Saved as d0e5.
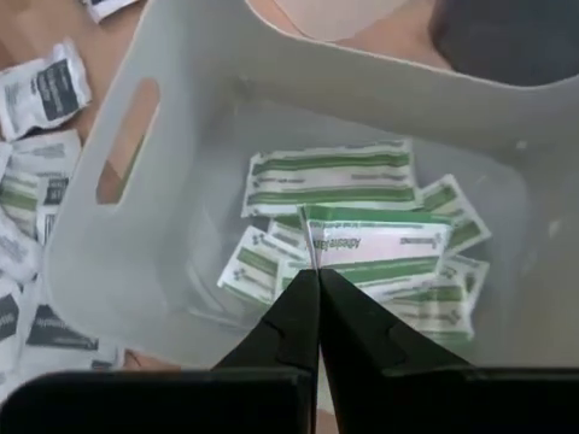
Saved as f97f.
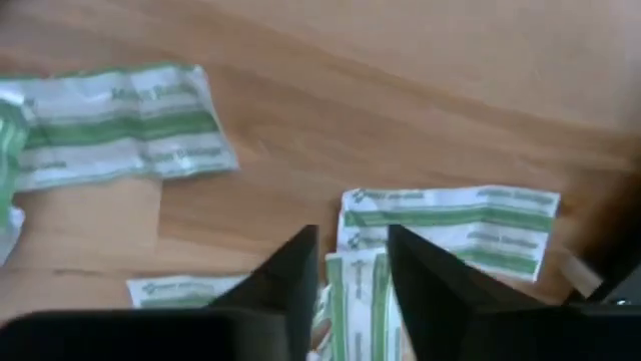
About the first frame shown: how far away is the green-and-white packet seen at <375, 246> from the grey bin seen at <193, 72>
11.8 cm.
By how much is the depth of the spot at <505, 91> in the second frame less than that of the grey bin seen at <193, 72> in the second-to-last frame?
7.3 cm.
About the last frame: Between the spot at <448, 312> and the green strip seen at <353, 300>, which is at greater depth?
The green strip seen at <353, 300>.
